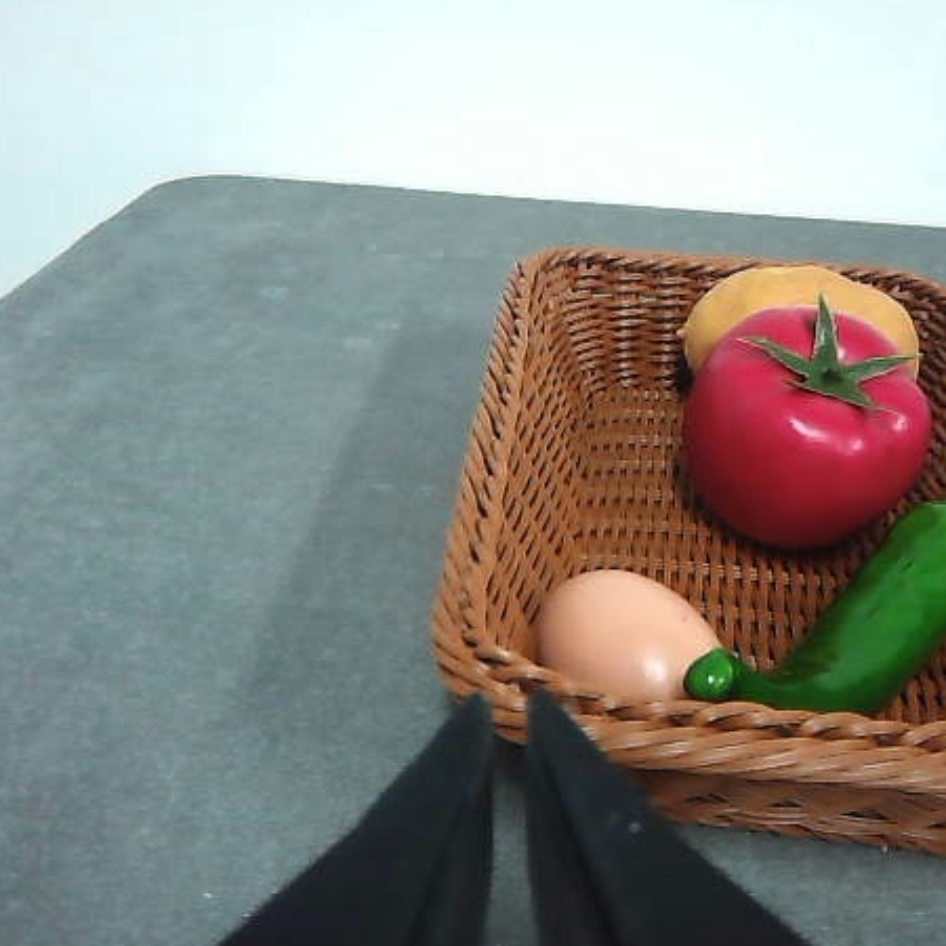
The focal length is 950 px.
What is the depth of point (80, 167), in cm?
71.1
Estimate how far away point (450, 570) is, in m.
0.240
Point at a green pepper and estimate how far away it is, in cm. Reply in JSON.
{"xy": [907, 595], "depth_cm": 27.6}
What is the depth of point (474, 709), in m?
0.116
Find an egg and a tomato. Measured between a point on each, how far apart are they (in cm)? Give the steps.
Egg: at (617, 631), depth ≈ 24.7 cm
Tomato: at (804, 432), depth ≈ 29.6 cm
Difference in the image plane ≈ 8.4 cm
Depth difference = 29.6 − 24.7 = 4.9 cm
Straight-line distance = √(difference in the image plane² + depth difference²) = √(8.4² + 4.9²) = 9.7 cm
